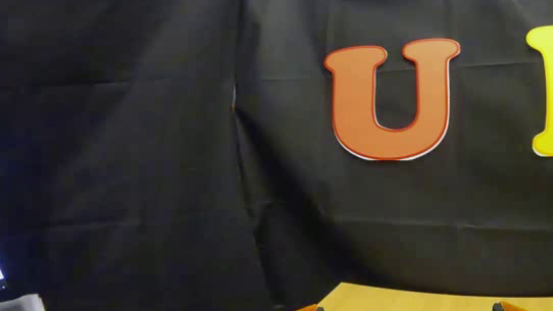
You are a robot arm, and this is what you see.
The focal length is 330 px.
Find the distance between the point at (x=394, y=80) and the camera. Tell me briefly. 25.8 inches.
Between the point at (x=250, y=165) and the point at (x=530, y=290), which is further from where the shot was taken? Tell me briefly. The point at (x=250, y=165).
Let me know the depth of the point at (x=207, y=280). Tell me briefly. Somewhere near 31.0 inches.
